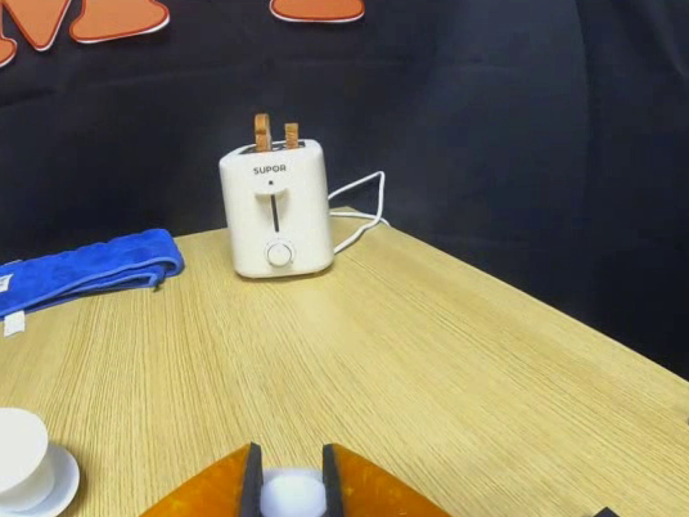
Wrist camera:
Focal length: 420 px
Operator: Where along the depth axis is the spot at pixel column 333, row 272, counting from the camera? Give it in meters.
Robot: 0.540
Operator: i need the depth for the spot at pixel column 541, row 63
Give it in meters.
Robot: 0.685
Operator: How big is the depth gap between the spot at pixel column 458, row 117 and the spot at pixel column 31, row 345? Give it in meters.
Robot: 0.443
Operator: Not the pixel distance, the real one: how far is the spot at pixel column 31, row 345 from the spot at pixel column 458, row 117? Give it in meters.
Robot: 0.859
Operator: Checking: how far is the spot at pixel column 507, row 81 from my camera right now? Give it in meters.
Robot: 0.729
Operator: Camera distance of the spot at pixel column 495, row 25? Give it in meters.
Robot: 0.686
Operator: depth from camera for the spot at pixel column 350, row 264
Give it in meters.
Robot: 0.564
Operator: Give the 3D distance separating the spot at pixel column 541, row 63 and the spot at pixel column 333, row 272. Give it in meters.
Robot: 0.655
